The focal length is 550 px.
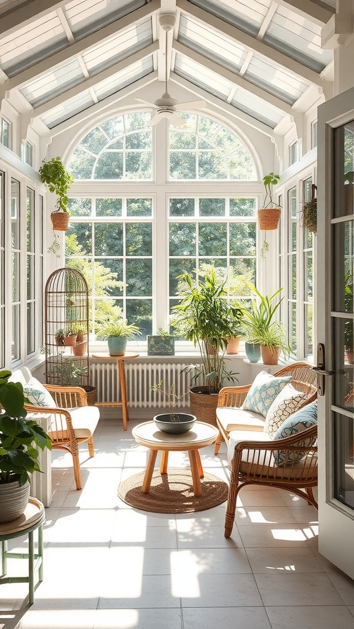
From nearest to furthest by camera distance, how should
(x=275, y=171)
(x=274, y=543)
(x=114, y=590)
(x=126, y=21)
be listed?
(x=114, y=590) < (x=274, y=543) < (x=126, y=21) < (x=275, y=171)

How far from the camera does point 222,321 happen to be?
6141mm

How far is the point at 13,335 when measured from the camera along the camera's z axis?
5605 millimetres

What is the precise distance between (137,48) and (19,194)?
2.12 metres

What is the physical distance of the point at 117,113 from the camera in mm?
6941

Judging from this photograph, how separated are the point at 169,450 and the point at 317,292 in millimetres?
1628

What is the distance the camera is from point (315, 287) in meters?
5.32

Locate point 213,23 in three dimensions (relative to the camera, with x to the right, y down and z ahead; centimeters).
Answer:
(34, -268, 503)

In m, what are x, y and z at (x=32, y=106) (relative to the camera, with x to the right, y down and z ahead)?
(-1.52, -2.19, 5.75)

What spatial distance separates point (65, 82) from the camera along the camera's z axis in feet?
19.0

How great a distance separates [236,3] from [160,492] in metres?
4.13

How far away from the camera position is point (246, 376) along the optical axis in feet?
22.2

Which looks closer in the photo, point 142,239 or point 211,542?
point 211,542

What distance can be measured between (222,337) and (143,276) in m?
1.46

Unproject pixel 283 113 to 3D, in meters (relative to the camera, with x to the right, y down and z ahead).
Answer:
(1.18, -2.23, 6.05)

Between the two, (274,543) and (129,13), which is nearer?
(274,543)

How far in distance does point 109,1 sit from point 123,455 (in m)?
4.15

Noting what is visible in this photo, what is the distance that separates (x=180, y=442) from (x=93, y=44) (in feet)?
12.2

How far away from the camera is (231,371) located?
6676mm

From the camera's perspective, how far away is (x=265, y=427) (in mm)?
4418

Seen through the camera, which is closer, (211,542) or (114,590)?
(114,590)

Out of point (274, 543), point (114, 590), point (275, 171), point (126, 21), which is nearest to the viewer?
point (114, 590)

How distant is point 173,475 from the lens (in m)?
4.70
